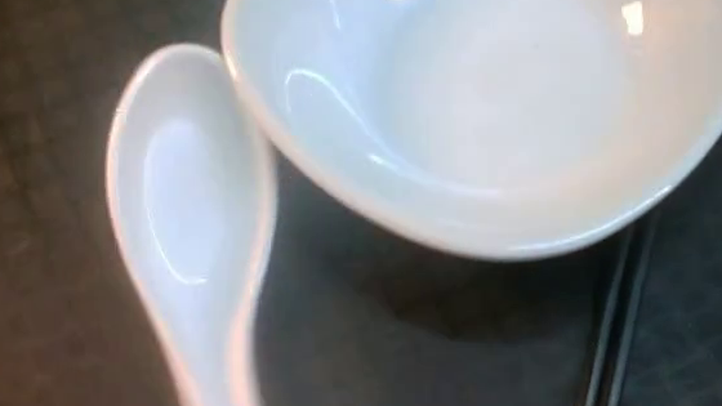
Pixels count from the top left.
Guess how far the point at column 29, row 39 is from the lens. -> 36.3 cm
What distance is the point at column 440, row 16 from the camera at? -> 34.6 cm
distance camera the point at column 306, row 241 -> 32.1 cm
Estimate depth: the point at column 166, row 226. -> 32.1 cm
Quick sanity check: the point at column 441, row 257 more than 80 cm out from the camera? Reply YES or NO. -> NO
